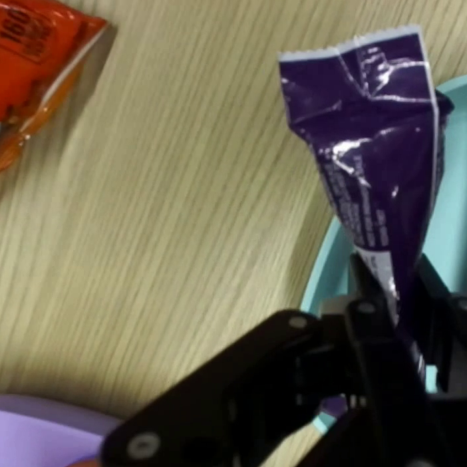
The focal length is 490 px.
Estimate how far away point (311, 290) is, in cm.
21.4
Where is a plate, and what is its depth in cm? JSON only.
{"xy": [464, 173], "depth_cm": 22.4}
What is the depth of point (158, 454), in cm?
8.2
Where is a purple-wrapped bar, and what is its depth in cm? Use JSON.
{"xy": [373, 139], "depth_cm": 12.8}
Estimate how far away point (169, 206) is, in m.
0.223
